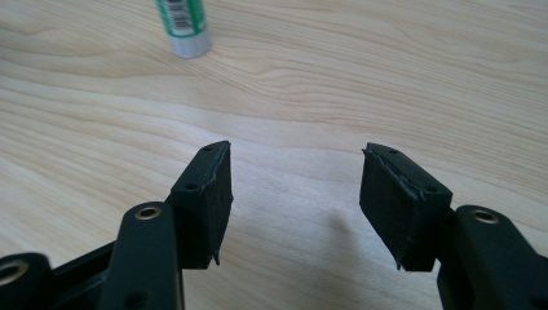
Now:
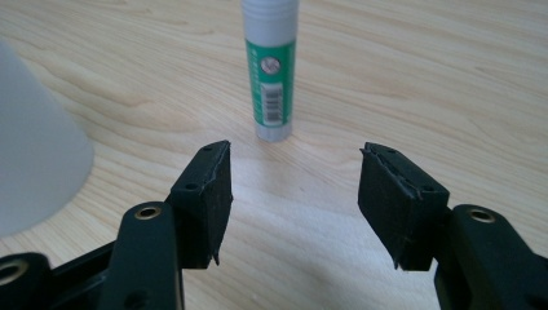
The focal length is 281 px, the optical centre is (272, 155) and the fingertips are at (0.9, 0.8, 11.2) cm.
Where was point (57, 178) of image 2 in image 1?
out of view
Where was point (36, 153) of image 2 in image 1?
out of view
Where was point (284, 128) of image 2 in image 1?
[200, 40]
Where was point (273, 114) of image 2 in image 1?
[180, 18]
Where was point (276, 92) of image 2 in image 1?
out of view
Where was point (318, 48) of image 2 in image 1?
out of view
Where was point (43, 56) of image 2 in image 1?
out of view
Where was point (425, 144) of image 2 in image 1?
[350, 50]
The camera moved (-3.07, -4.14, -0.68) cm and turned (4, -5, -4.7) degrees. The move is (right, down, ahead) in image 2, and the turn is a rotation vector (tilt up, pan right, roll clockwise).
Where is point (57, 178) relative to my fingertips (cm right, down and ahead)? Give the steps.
Match in image 1: out of view, so can't triangulate
Depth ≈ 15.1 cm
Right of the camera ≈ -11.7 cm
Down from the camera ≈ 1.2 cm
From the fingertips = (right, down, depth) - fingertips = (-11.7, 1.2, 15.1) - (0.9, 0.8, 11.2) = (-12.6, 0.4, 3.9) cm
If I closed now, would that point be between the fingertips? no
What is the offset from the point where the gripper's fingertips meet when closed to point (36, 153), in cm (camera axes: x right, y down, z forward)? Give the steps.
Match in image 1: out of view, so can't triangulate
Depth ≈ 13.7 cm
Right of the camera = (x - centre x) · depth / focal length = (36 - 272) · 13.7 / 281 = -11.5 cm
Down from the camera = (y - centre y) · depth / focal length = (153 - 155) · 13.7 / 281 = -0.1 cm
From the fingertips = (right, down, depth) - fingertips = (-11.5, -0.1, 13.7) - (0.9, 0.8, 11.2) = (-12.4, -0.9, 2.5) cm
If I closed now, would that point be between the fingertips? no
